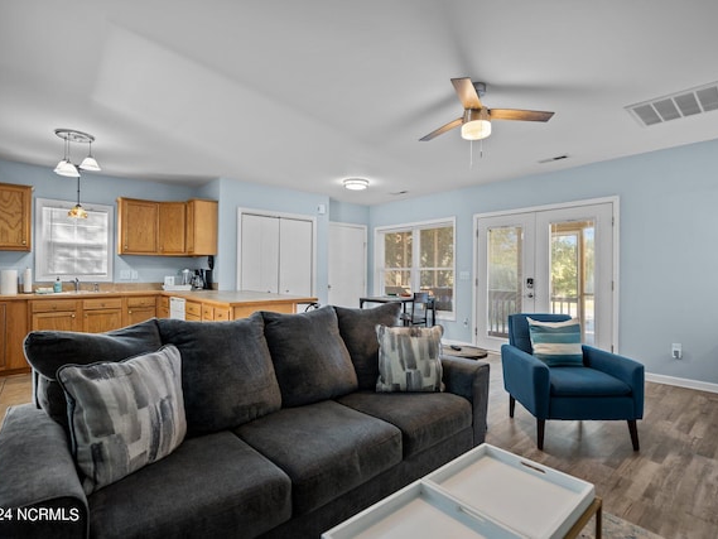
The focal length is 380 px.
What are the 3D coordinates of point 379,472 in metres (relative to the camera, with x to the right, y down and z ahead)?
(0.09, 0.92, 1.69)

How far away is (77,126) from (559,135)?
466 centimetres

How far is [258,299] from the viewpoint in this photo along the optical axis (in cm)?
368

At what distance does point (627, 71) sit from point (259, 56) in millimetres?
2432

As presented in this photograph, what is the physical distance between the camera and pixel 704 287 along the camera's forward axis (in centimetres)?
375

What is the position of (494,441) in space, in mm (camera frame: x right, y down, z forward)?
(968, 1227, 2660)

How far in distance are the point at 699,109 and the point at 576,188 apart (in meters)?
1.73

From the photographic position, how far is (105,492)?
1243mm

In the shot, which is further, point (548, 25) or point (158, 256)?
point (158, 256)

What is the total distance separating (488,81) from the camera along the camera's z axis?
2.62m

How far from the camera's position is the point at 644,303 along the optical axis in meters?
4.15

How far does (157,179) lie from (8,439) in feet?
17.0

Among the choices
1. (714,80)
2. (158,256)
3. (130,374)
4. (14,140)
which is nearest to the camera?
(130,374)

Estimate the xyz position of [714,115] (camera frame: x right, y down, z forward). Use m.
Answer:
(3.03, -1.31, 3.11)

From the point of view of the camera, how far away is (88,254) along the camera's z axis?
5.45 metres

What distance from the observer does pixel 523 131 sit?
3.56m

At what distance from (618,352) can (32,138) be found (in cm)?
684

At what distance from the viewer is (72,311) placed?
4.81 meters

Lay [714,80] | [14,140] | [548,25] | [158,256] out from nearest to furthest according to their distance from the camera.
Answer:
1. [548,25]
2. [714,80]
3. [14,140]
4. [158,256]

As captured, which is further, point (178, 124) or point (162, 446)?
point (178, 124)

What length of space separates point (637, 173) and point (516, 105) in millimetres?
2226

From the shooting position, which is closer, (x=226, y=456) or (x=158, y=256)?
(x=226, y=456)

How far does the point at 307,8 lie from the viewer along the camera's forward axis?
196 cm
